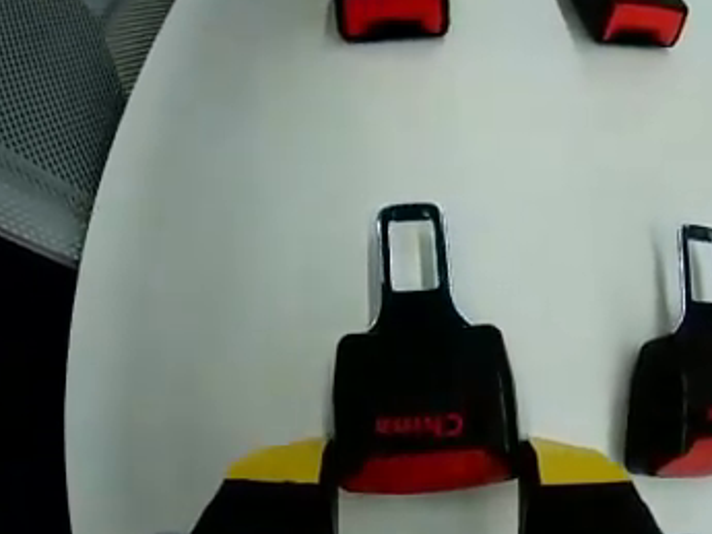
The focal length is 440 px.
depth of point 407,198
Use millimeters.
154 mm
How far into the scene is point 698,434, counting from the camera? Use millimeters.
91 mm
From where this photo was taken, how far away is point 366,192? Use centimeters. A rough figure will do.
16 cm
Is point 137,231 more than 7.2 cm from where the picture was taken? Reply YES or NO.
YES
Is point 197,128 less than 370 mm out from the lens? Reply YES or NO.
YES
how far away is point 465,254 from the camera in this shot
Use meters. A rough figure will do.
0.14 m
